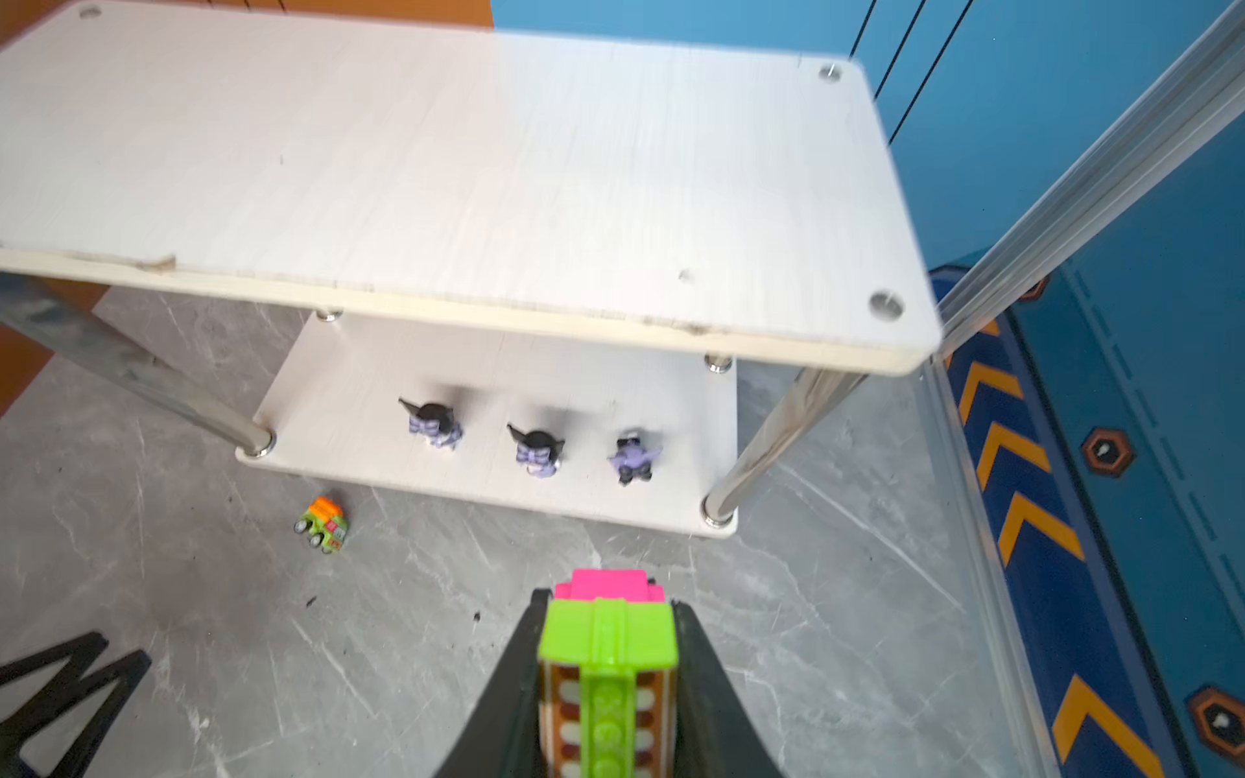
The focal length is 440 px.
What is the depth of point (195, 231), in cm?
18.6
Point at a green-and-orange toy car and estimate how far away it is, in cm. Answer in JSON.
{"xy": [321, 520], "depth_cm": 44.7}
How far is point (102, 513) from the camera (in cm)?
47.0
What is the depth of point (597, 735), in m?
0.067
